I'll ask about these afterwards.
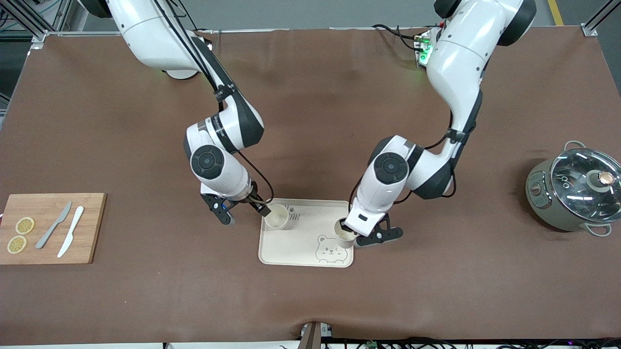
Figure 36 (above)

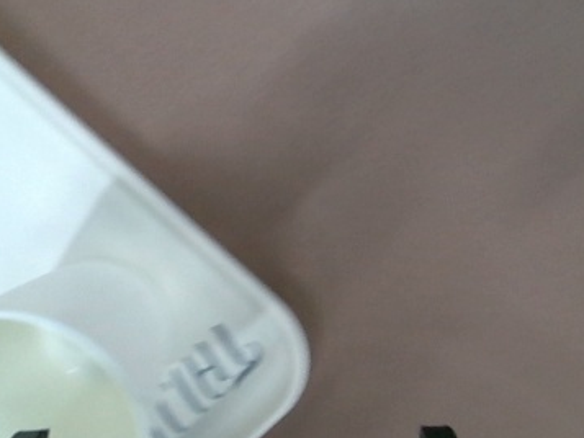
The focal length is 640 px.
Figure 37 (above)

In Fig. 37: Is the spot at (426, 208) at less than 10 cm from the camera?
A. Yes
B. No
B.
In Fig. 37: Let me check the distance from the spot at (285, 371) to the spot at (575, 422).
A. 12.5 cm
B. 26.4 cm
A.
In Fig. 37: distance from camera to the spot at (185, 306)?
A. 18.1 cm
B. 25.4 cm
B.
